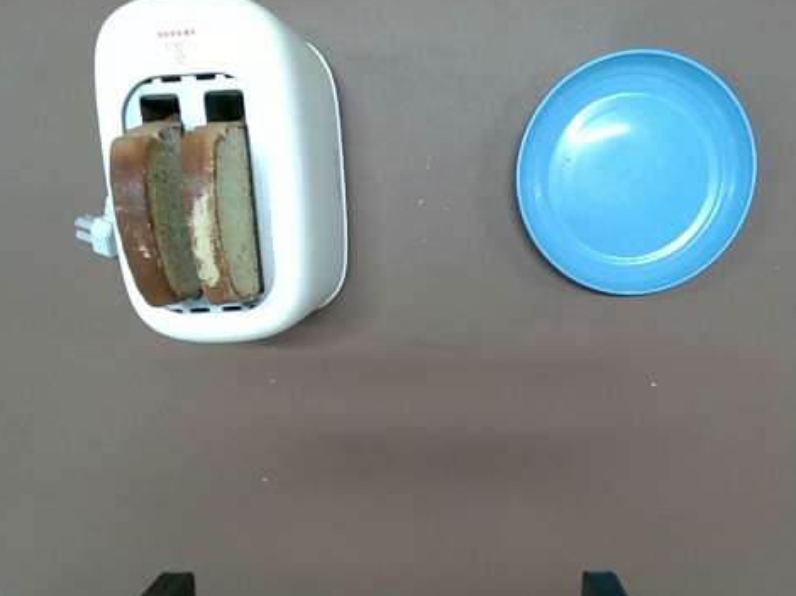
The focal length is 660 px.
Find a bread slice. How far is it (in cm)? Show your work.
Pixel: (217, 187)
Endpoints: (210, 124), (231, 301)
Size in pixels = √((231 − 210)² + (301 − 124)²) = 178 px
True size ≈ 9.9 cm
Distance = focal length × true size ÷ size in pixels = 660 × 9.9 ÷ 178 = 36.7 cm
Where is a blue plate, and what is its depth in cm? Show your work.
Pixel: (639, 158)
Endpoints: (549, 259), (724, 84)
Size in pixels = √((724 − 549)² + (259 − 84)²) = 247 px
True size ≈ 19.6 cm
Distance = focal length × true size ÷ size in pixels = 660 × 19.6 ÷ 247 = 52.4 cm
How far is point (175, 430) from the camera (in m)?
0.63
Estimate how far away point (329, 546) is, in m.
0.65
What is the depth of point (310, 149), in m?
0.45
